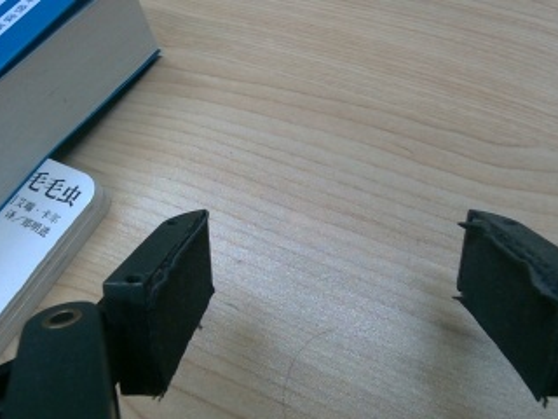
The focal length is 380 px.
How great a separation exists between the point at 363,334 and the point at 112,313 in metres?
0.073

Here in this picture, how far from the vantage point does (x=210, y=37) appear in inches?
7.32

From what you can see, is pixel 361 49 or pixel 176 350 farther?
pixel 361 49

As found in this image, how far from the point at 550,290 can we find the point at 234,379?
8.5cm

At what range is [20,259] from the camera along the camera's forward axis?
12.8 centimetres

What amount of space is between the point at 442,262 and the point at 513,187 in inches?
1.54

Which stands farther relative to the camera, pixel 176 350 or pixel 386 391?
pixel 386 391

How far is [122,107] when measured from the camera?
17.1 cm

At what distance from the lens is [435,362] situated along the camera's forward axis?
105 mm

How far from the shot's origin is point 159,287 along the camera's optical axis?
67mm

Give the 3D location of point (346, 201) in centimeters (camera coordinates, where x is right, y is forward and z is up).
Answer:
(2.4, 13.3, 0.3)

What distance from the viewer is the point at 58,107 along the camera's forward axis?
14.5cm

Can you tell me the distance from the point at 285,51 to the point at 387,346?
5.24 inches

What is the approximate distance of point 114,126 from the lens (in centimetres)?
16.7

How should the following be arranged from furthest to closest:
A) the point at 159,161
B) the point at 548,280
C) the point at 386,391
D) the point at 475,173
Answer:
the point at 159,161 > the point at 475,173 > the point at 386,391 > the point at 548,280

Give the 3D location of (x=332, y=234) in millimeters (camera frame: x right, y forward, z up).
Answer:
(18, 128, -9)

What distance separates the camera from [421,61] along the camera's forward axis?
159 mm
